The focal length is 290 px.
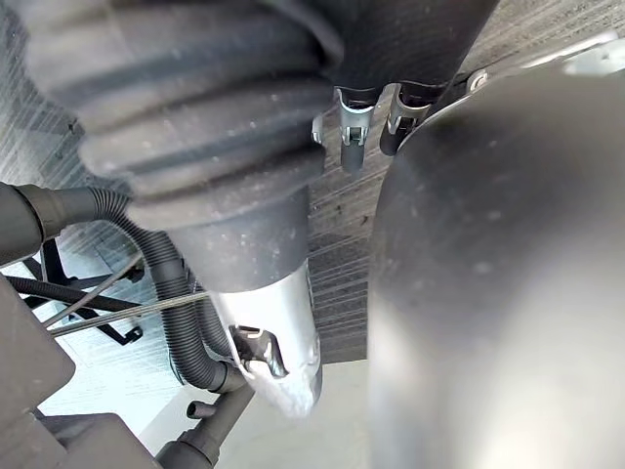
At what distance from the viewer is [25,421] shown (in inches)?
7.35

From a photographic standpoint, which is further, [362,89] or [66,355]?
[66,355]

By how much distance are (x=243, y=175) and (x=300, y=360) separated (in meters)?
0.043

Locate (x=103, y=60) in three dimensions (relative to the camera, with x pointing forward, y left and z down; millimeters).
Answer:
(34, 23, -22)

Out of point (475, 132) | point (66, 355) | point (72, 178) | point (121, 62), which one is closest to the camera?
point (121, 62)

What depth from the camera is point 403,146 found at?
0.075 metres

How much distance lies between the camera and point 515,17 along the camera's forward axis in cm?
45.2

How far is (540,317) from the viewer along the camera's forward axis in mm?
43

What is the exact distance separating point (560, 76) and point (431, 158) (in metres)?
0.042

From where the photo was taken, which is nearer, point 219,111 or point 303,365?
point 219,111

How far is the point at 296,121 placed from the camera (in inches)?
1.76

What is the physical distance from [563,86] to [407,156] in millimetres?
37

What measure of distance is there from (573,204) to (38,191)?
0.449 meters

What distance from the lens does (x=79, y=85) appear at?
36 mm

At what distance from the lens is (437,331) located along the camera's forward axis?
0.166 ft

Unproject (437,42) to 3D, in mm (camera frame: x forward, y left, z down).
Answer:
(61, -28, -43)

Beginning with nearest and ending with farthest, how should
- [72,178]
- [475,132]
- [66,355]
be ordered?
[475,132] → [66,355] → [72,178]

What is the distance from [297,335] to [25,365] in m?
0.242

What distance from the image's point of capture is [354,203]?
657 millimetres

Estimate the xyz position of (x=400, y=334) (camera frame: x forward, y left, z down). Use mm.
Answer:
(56, -18, 17)

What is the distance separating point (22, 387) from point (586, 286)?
0.944 feet

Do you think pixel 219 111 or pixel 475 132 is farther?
pixel 475 132

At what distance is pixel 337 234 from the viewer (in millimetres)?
703
